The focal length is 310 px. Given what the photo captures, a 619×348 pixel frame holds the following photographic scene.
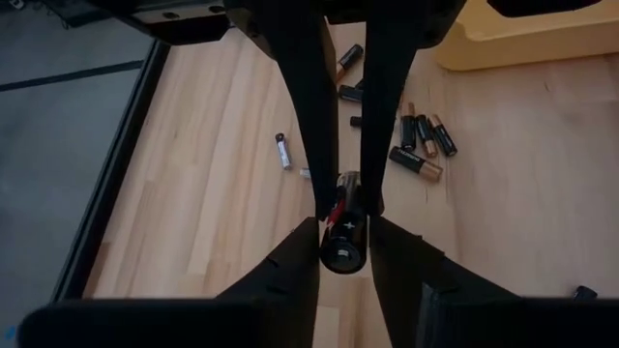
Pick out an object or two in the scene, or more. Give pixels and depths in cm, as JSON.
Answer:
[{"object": "table", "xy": [222, 184], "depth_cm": 34.9}]

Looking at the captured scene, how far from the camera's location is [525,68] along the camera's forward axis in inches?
11.61

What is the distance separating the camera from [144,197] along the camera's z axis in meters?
0.38

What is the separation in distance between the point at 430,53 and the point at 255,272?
0.34 m

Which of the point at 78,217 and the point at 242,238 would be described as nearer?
the point at 242,238

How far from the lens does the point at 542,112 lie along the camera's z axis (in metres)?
0.27

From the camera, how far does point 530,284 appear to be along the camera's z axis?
227mm

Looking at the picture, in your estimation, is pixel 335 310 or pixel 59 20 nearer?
pixel 335 310

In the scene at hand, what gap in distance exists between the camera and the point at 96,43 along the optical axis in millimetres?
2270

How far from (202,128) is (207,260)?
168 mm

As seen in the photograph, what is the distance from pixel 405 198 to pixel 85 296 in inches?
14.21

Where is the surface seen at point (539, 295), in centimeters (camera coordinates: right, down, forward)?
(16.4, 8.6, 22.4)

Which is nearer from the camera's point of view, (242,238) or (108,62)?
(242,238)

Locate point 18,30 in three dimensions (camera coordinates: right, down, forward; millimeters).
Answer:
(-2588, -1294, 2748)

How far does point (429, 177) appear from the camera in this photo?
0.899 ft

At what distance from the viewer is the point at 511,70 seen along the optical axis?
29.9 cm

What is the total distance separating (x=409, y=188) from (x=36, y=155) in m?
2.44

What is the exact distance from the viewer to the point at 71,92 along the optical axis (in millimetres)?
2105
